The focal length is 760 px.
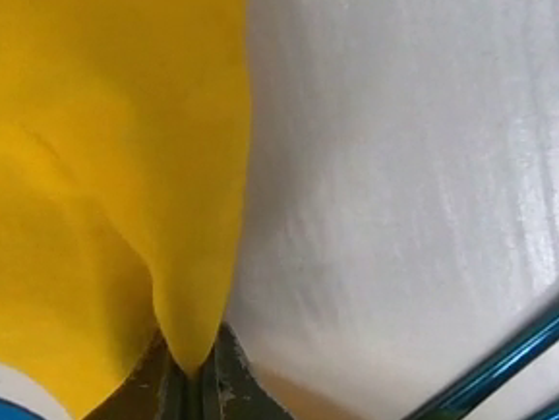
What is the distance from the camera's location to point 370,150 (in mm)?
117

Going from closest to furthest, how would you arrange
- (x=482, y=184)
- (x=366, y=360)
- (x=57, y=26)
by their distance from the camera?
(x=57, y=26), (x=482, y=184), (x=366, y=360)

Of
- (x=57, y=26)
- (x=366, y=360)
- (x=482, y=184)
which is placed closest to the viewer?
(x=57, y=26)

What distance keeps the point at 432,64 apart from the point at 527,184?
0.028m

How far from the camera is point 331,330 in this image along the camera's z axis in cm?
14.7

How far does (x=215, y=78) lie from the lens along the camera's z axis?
0.103 metres

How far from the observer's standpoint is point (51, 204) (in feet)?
0.392

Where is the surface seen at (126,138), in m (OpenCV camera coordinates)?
(-0.022, -0.010, 0.107)

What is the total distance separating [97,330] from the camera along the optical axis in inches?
5.46

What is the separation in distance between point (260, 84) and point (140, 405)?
0.156 ft

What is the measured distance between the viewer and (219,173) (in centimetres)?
11.3

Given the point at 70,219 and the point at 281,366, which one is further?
the point at 281,366

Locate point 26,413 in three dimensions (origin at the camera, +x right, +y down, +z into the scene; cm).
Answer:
(-5.6, 4.5, 16.3)

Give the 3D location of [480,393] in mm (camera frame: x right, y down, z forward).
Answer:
(40, 37, 156)

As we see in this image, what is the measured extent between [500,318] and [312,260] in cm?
3.8

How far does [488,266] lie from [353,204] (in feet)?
0.091

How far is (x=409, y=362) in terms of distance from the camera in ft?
0.503

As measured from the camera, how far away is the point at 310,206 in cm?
12.5

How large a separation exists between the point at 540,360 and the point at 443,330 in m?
0.022

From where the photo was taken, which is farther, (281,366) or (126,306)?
(281,366)

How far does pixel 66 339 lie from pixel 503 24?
9.4cm

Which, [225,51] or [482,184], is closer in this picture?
[225,51]

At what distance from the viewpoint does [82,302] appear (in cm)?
13.4
